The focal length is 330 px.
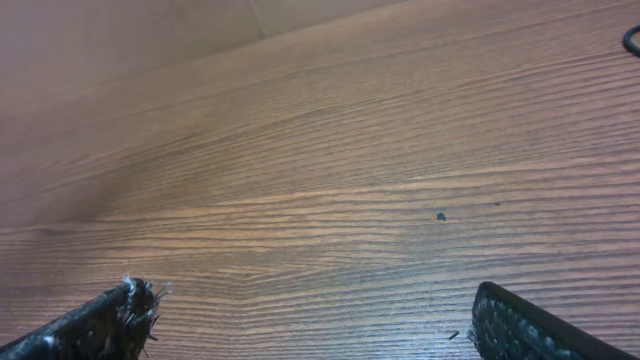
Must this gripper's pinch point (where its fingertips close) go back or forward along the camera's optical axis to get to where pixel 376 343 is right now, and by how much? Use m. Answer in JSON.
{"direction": "forward", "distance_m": 0.084}

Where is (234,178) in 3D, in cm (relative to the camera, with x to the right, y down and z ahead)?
(-8.0, 0.0, 31.5)

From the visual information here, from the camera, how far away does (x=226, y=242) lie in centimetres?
26.2

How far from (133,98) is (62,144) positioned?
0.418ft

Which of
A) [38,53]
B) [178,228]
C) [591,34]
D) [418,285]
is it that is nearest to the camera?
[418,285]

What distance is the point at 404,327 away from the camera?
180 mm

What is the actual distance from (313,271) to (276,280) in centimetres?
2.7

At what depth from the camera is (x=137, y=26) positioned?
1.887ft

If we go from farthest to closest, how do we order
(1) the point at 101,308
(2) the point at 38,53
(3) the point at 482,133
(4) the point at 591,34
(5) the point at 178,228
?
(2) the point at 38,53
(4) the point at 591,34
(5) the point at 178,228
(3) the point at 482,133
(1) the point at 101,308

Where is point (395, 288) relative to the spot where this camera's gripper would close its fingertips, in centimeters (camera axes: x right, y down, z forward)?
(4.8, 3.2, 10.2)

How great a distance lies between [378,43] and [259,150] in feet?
0.731

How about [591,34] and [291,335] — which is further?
[591,34]

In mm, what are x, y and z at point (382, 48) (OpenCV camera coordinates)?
(84, -166, 414)

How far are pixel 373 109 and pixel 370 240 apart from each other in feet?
0.507

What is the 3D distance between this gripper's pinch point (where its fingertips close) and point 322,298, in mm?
119

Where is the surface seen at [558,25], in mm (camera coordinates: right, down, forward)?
(253, -160, 337)

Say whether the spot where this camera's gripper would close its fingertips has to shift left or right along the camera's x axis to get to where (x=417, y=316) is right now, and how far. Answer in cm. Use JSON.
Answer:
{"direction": "right", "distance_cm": 5.7}

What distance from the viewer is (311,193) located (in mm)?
272

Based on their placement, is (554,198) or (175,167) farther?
(175,167)

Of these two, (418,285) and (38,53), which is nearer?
(418,285)

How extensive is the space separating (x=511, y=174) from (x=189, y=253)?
0.831 ft

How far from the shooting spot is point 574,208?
199 millimetres

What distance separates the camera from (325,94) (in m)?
0.375

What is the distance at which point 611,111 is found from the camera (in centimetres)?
24.2

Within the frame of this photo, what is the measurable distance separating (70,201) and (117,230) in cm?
11.5

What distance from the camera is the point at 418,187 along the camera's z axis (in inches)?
9.64

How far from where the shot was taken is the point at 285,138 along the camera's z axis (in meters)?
0.338
